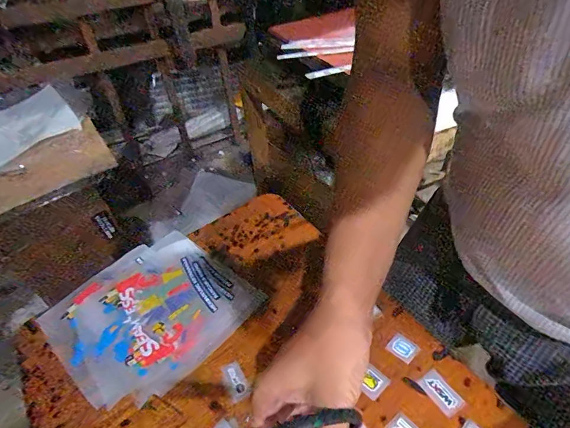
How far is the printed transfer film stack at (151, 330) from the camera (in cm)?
52.7
